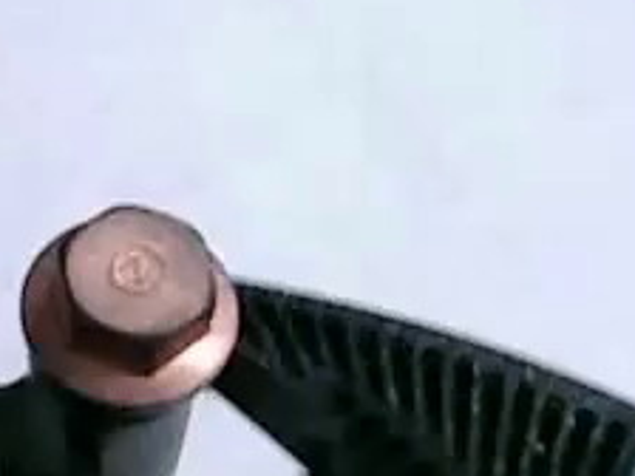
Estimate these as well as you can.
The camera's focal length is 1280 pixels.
The copper bolt at x=128, y=307 width?
(1) 4 centimetres
(2) 2 centimetres
2
